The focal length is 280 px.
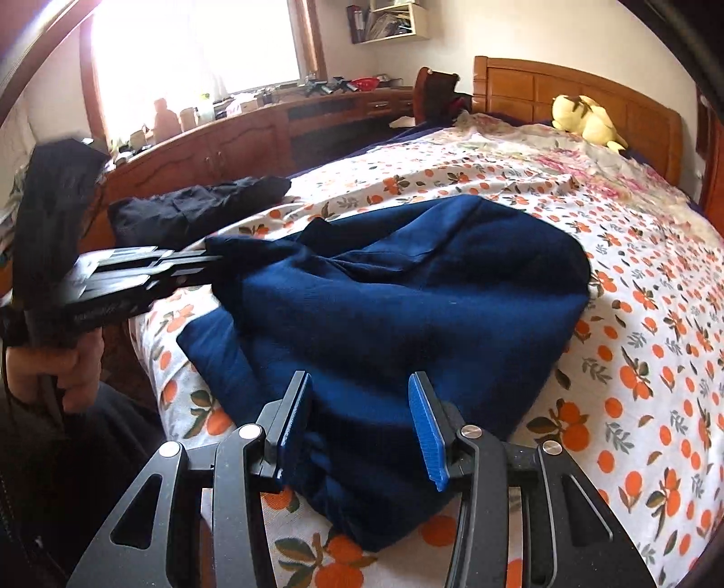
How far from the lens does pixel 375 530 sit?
0.306 feet

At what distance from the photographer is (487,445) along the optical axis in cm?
6.4

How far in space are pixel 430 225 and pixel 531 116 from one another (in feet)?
5.44

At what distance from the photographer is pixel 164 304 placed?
0.26m

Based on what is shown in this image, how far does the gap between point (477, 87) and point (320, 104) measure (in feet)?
3.33

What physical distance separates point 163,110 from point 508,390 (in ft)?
4.84

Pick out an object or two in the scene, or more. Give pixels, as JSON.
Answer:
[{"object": "bed", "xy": [632, 316]}]

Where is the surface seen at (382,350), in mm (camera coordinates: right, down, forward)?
(10, 22, 141)

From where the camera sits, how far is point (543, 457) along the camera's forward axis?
56mm

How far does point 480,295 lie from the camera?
18.4cm

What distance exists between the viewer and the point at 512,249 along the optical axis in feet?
0.61

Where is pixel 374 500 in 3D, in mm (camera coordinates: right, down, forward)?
(5, 80, 96)

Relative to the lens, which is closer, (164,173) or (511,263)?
(511,263)

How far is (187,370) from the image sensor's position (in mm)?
191

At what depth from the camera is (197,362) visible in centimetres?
17.2

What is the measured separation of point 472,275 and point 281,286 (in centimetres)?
13.6

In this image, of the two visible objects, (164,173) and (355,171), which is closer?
(355,171)

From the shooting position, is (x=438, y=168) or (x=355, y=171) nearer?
(x=438, y=168)
